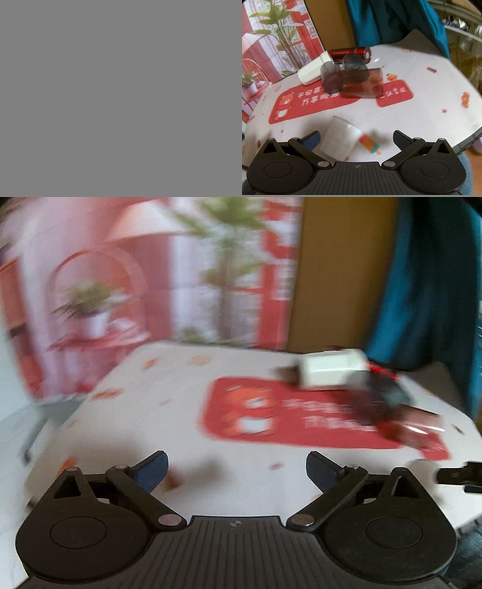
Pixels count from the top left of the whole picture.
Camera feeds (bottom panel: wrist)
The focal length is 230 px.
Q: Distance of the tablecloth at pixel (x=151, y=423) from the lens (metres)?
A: 0.331 m
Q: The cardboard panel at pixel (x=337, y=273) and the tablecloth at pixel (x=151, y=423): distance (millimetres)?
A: 624 mm
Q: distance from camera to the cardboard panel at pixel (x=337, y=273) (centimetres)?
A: 53.3 cm
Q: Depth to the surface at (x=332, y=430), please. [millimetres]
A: 348 mm
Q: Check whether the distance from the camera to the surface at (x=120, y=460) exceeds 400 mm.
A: no
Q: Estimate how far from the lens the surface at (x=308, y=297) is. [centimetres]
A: 64.2 cm
